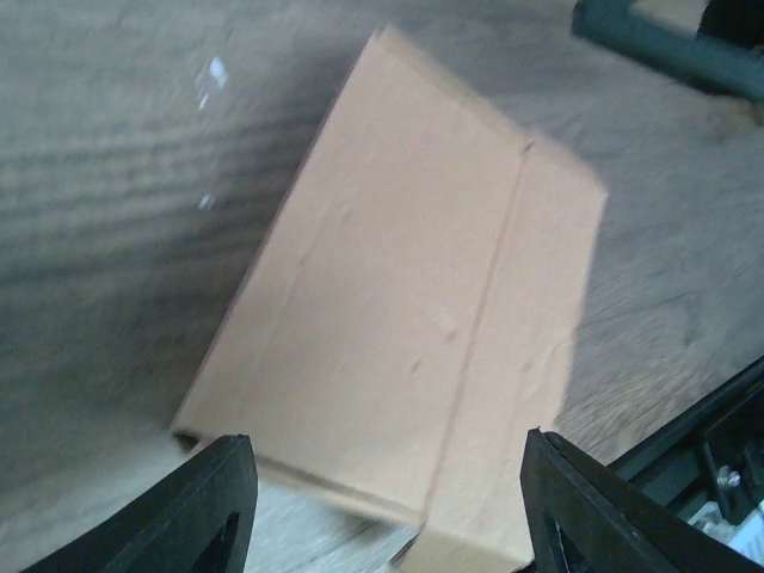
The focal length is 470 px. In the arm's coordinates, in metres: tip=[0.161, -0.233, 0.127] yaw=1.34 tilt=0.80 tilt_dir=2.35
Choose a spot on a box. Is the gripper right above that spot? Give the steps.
Box: at (388, 357)
Spot straight below the gripper: (295, 437)
Gap right in the picture ≈ 0.034 m
Gap up in the picture ≈ 0.026 m
Picture right, in the arm's axes = (cos(yaw), sin(yaw)) = (cos(1.34), sin(1.34)) = (0.229, 0.973)
Picture up, in the arm's axes = (-sin(yaw), cos(yaw)) = (-0.973, 0.229)
Move = gap right * picture right + gap up * picture up = 0.034 * (0.229, 0.973) + 0.026 * (-0.973, 0.229) = (-0.018, 0.039) m
Target = tip + move = (0.161, -0.233) + (-0.018, 0.039) = (0.143, -0.194) m
Distance to move = sqrt((-0.018)^2 + 0.039^2) = 0.043 m
Lined up (within 0.02 m)? 0.043 >= 0.02, so no
